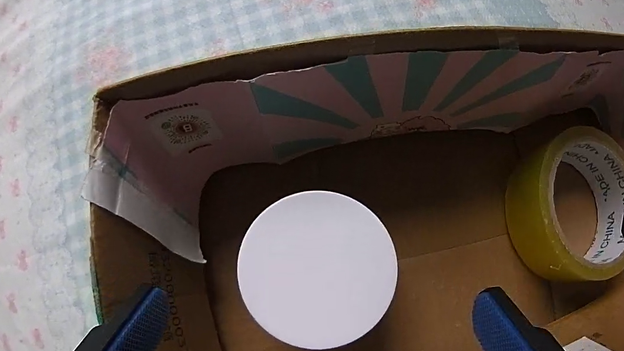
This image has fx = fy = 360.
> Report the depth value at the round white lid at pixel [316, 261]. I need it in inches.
5.9
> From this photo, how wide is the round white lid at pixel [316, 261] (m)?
0.068
